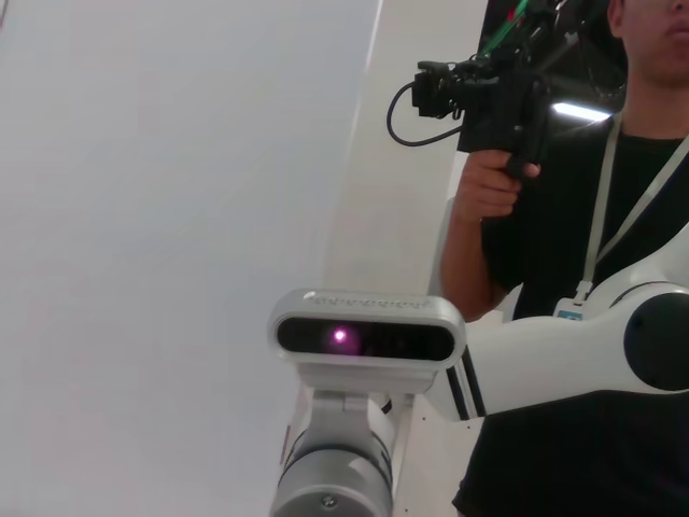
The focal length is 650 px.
Question: How far away does the person at <572, 214> sit from the point where this was shot? Tell me briefly.
Answer: Roughly 77.3 cm from the viewpoint.

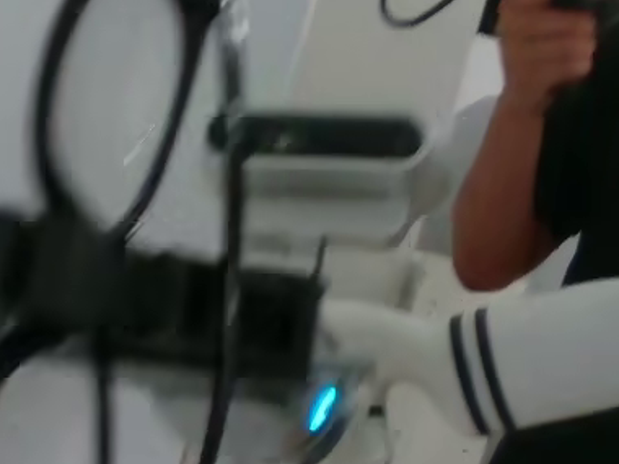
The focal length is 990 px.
Question: How far away does the spot at pixel <162, 135> sit from the point where this was shot? Tell me briefly.
Answer: Roughly 67.8 cm from the viewpoint.

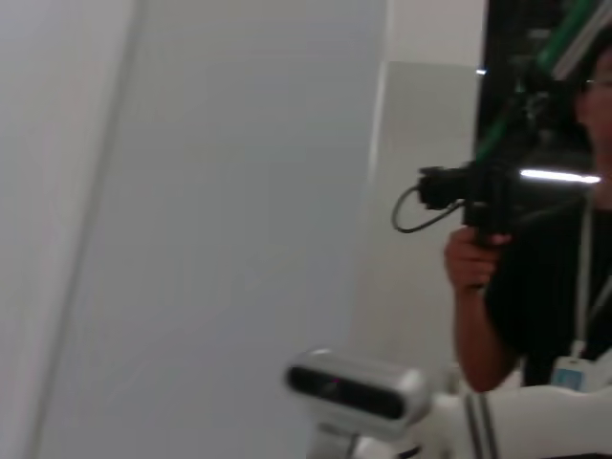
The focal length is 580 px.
Question: How far away does the spot at pixel <406, 46> sit from the point where this was shot? Tell me briefly.
Answer: Roughly 219.8 cm from the viewpoint.

